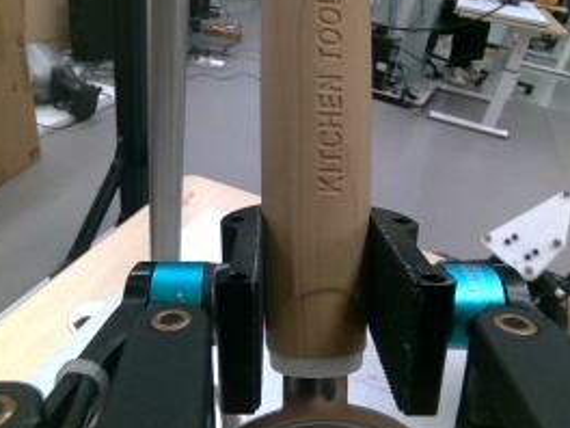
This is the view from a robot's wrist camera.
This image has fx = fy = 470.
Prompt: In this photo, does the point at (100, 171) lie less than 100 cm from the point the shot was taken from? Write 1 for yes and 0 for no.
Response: 0

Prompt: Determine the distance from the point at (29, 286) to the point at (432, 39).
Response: 3090 mm.

